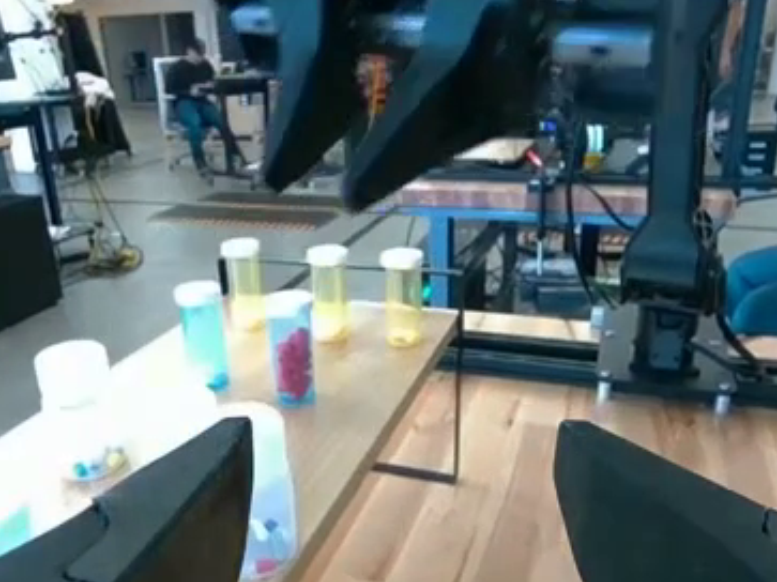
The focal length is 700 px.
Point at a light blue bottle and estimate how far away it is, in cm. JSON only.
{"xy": [195, 294], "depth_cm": 39.9}
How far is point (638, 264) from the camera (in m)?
0.65
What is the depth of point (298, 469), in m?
0.33
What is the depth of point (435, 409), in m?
0.68
